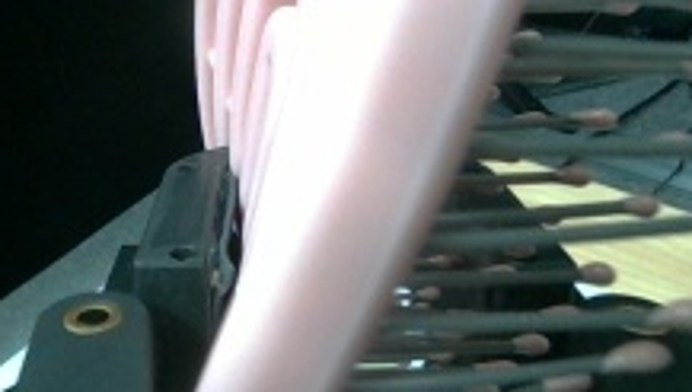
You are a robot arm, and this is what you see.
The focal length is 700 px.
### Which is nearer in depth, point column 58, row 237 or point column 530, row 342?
Point column 530, row 342, I think.

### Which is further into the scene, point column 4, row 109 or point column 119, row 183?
Point column 119, row 183 is further away.

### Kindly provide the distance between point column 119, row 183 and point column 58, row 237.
Best guess: 14.4 cm.

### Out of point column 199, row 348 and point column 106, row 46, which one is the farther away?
point column 106, row 46

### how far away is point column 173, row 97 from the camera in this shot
The camera is 123.8 cm from point column 173, row 97.

